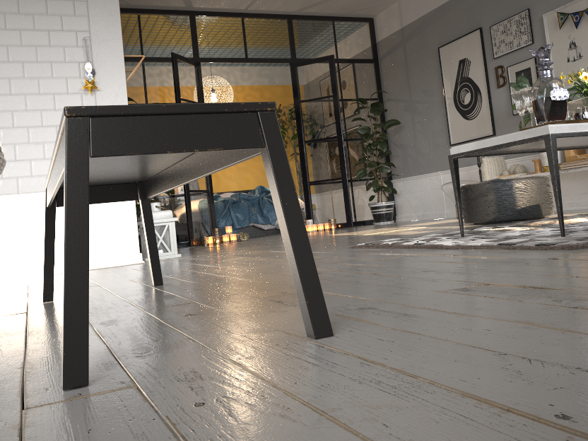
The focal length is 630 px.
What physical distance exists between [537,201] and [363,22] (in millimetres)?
4988

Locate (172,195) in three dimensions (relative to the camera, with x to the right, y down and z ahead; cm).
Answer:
(-149, -31, 775)

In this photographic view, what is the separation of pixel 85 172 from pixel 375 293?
0.88 meters

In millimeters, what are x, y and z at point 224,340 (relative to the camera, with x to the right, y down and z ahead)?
(-136, 235, 1254)

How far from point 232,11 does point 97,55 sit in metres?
3.73

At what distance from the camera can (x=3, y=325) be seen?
1.93 m

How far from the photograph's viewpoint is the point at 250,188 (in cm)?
1094

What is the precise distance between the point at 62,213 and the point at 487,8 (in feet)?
16.2

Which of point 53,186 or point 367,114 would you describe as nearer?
point 53,186

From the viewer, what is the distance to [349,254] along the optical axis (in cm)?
329

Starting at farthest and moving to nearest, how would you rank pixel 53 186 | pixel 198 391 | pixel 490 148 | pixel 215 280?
pixel 490 148
pixel 215 280
pixel 53 186
pixel 198 391

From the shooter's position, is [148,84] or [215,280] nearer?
[215,280]

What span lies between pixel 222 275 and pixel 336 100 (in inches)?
226

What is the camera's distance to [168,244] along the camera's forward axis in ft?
16.9

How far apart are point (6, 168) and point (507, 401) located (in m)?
4.45

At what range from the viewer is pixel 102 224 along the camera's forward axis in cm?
475

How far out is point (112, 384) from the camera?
1004 millimetres

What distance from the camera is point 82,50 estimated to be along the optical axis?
15.4ft

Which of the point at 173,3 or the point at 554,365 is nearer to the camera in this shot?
the point at 554,365

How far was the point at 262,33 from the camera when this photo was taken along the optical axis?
8.28 metres

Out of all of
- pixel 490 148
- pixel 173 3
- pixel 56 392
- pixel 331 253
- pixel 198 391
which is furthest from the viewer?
pixel 173 3

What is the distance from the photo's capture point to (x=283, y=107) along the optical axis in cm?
1123

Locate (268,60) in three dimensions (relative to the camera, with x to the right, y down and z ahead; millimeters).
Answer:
(-338, -2152, 8289)
